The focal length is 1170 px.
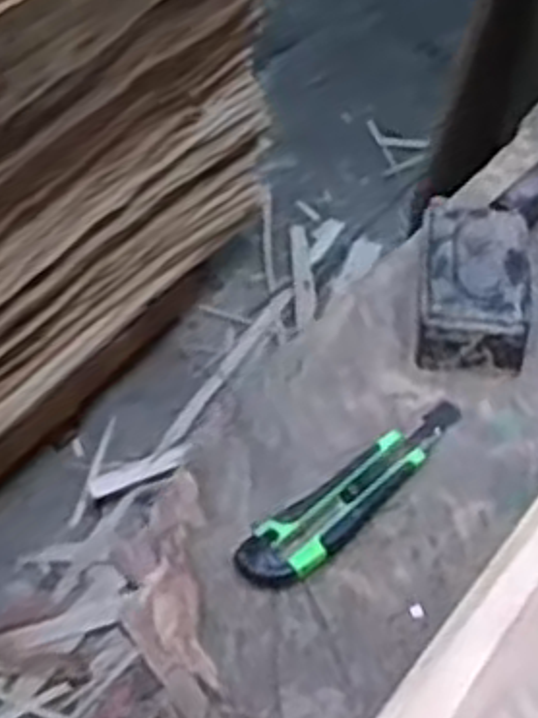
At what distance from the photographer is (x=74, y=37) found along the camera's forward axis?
114.7cm

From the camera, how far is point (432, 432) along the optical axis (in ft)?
2.582

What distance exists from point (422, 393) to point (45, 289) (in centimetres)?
75.3

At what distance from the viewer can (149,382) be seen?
173.0 cm

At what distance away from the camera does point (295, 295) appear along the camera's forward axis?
5.956ft

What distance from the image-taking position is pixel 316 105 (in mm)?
2038

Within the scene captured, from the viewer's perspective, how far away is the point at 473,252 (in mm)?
800

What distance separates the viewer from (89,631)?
4.903ft

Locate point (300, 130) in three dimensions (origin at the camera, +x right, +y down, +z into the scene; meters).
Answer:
(0.055, -0.397, 2.003)

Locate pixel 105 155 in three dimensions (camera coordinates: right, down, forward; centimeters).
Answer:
(-20.2, -25.2, 143.6)

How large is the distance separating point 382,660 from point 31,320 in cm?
85.8

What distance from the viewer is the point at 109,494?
159.1 cm

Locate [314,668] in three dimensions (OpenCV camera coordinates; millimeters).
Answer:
(27, 180, 702)

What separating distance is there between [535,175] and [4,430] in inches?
33.45

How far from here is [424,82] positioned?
2.142 metres
